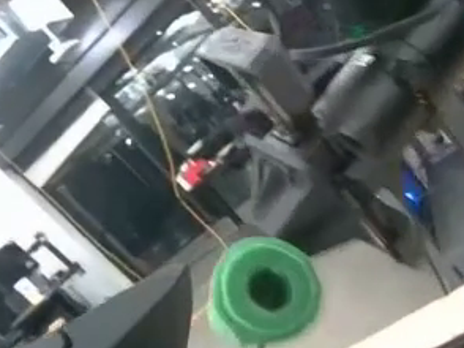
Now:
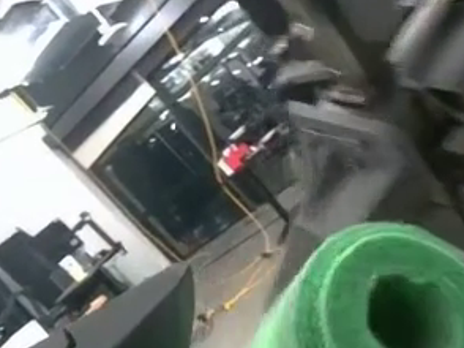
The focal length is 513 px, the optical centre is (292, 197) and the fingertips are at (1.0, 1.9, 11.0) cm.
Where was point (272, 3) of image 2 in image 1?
[228, 75]
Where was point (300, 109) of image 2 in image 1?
[251, 140]
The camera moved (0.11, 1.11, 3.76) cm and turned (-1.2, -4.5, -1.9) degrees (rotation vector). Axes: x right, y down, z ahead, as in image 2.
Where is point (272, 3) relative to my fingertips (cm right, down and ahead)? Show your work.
Same point in image 1: (228, 75)
Lens distortion: small
Without the rotation = (228, 75) rotated by (1.2, 4.5, 1.9) degrees = (273, 63)
Disparity in y = 63 - 3 = 60 px
Pixels from centre = 63 - 197 = -134 px
Depth = (focal length · move down - pixels from centre · move ahead) / disparity = (513 · 1.11 - (-134) · 3.76) / 60 = (569.43 - (-503.84)) / 60 = 1073.27 / 60 = 17.9 cm
Right of the camera = (x - centre x) · depth / focal length = (272 - 292) · 17.9 / 513 = -0.7 cm
Down from the camera = (y - centre y) · depth / focal length = (3 - 197) · 17.9 / 513 = -6.8 cm
From the fingertips = (right, down, depth) - fingertips = (-0.7, -6.8, 17.9) - (1.0, 1.9, 11.0) = (-1.7, -8.7, 6.9) cm
If I closed now, would that point be between the fingertips? no
